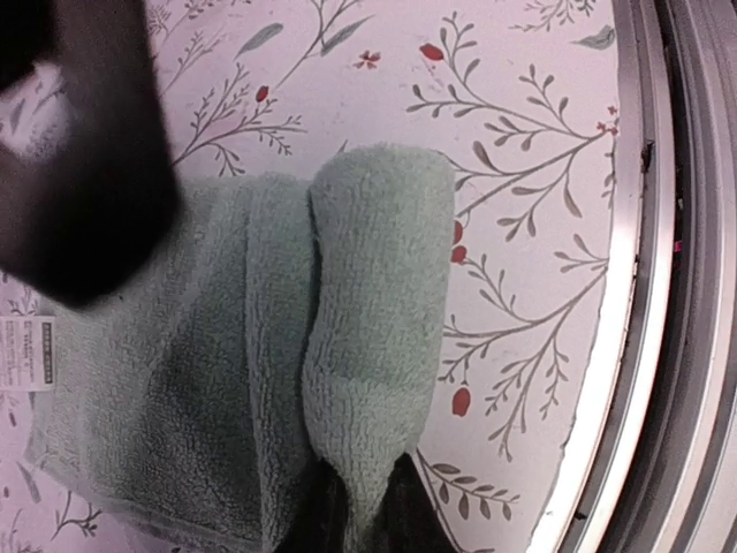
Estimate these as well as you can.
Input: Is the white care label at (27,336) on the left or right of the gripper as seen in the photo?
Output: left
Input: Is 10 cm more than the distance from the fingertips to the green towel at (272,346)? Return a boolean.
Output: true
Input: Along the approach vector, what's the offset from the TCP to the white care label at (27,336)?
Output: about 3.9 cm
